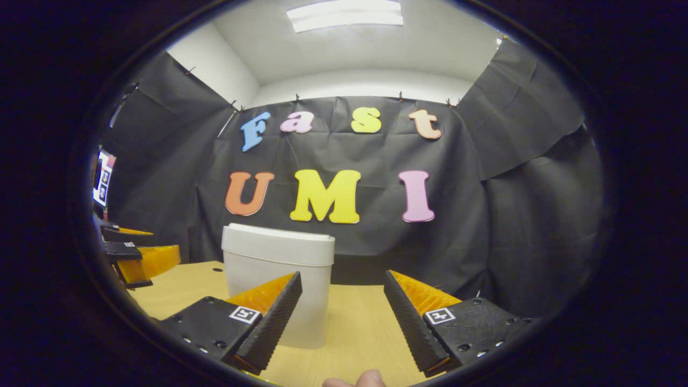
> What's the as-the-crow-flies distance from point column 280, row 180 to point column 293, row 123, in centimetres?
48.5 centimetres.
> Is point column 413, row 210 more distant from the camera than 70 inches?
No.
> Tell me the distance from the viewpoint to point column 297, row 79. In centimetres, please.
170.8 centimetres.
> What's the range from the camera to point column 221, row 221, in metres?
0.861 metres.
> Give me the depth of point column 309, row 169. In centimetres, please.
93.2 centimetres.
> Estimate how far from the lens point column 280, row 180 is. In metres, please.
0.930 metres.
